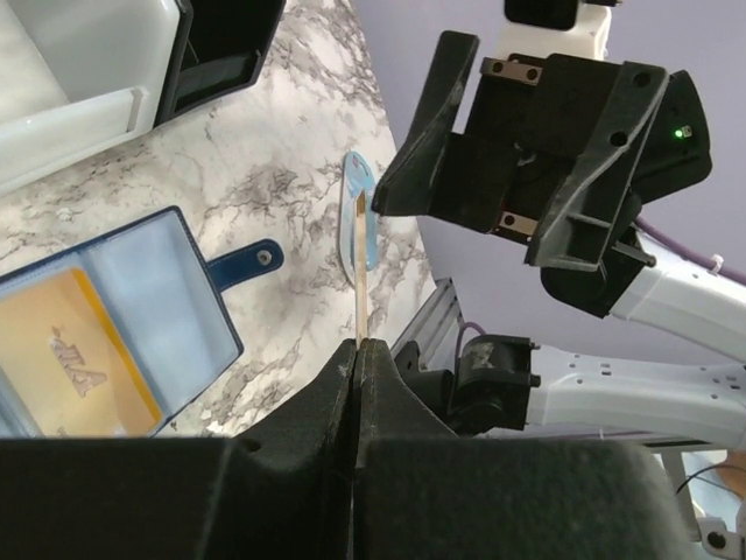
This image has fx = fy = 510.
Prompt: Looking at the image, is the gold card at column 48, row 333 situated on the gripper's left or right?
[1] left
[2] right
Response: 1

Prompt: Lateral offset, tool tip to the card holder at column 131, row 285?
[1] 0.121 metres to the left
[2] 0.121 metres to the right
Response: 1

Prompt: What's the approach-axis offset to the gold card at column 48, row 333 from the fingertips?
[1] 0.005 metres
[2] 0.010 metres
[3] 0.041 metres
[4] 0.020 metres
Response: 3

